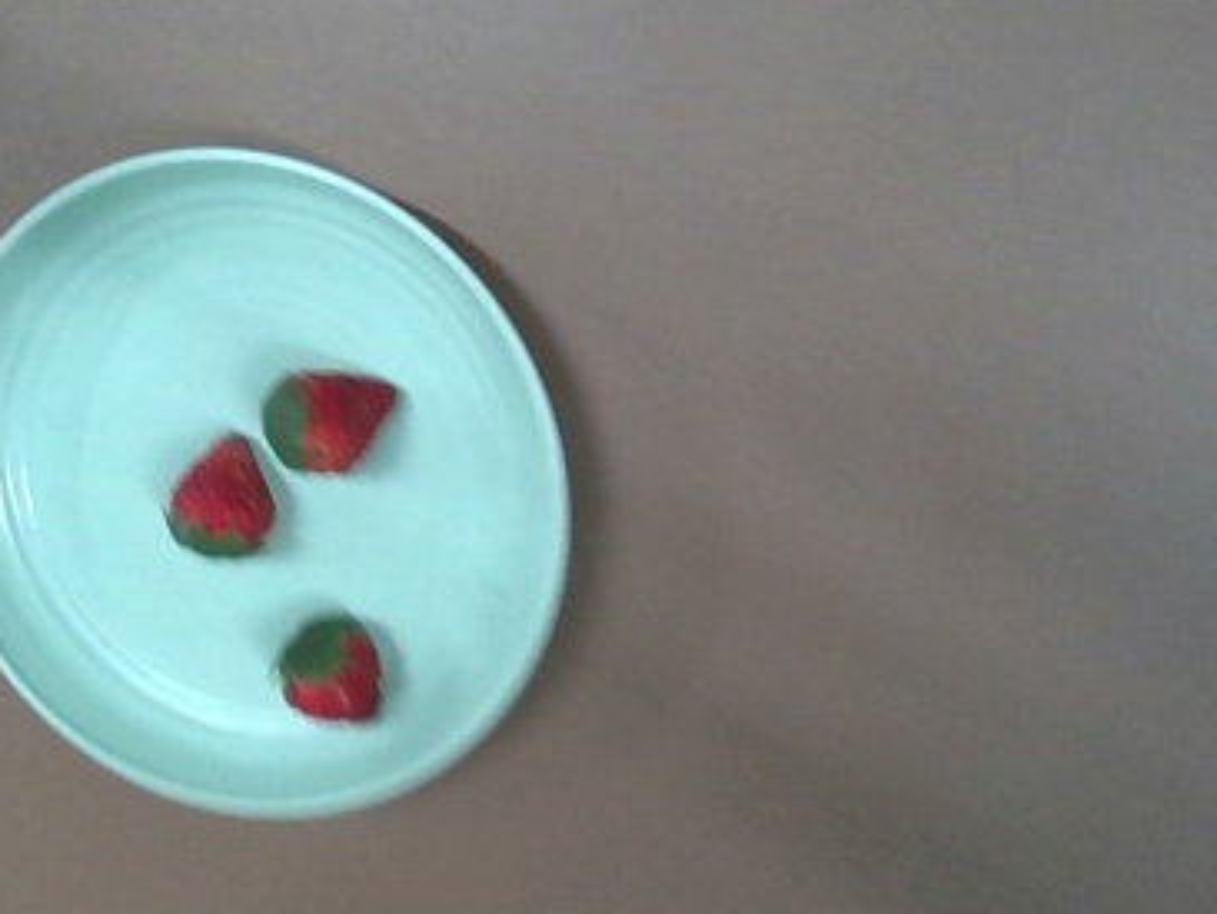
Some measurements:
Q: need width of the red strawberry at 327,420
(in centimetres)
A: 3.3
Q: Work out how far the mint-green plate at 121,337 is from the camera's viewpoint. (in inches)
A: 15.4
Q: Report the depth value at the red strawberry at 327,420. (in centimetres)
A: 35.4
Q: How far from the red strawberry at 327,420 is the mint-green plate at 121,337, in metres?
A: 0.080
